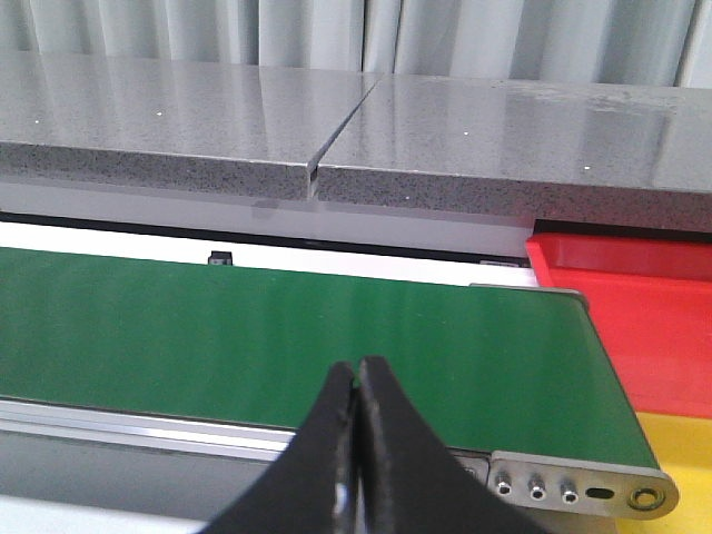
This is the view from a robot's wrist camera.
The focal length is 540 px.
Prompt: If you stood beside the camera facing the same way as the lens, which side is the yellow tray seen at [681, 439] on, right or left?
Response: Right.

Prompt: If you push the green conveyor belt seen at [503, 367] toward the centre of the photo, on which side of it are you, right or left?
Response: Right.

